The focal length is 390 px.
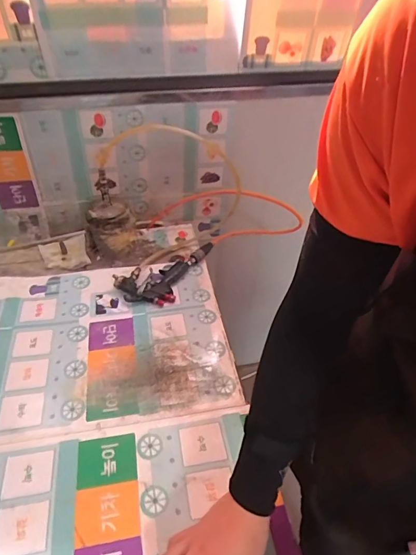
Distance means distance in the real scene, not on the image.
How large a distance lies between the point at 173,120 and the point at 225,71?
14.2 cm

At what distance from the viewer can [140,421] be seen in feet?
2.04

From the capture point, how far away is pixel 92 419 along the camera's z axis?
2.034 ft

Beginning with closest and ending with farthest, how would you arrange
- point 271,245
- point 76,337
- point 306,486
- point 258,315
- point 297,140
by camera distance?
point 306,486 < point 76,337 < point 297,140 < point 271,245 < point 258,315

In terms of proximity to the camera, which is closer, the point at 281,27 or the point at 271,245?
the point at 281,27

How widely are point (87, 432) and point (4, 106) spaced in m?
0.58

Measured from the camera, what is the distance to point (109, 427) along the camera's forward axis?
61.2cm

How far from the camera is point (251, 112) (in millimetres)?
869

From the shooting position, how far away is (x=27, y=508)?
1.719 feet

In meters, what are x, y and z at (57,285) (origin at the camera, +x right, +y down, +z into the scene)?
(-0.317, 0.017, 0.817)

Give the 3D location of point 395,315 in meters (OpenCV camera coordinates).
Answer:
(0.172, 0.035, 0.356)

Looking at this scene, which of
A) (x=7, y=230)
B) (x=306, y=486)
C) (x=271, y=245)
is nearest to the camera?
(x=306, y=486)

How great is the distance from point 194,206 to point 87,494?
0.66 m

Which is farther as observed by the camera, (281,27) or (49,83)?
(281,27)

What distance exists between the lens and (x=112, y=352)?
0.71m

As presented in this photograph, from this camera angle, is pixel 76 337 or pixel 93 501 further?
pixel 76 337

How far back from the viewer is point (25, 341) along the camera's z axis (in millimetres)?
714

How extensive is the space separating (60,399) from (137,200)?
480 millimetres

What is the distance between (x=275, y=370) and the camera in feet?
1.51

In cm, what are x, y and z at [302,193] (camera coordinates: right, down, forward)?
(27.5, -24.2, 112.1)

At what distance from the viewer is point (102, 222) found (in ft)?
2.64

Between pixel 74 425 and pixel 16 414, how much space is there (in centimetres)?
9.4

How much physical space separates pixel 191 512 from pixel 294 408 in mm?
224
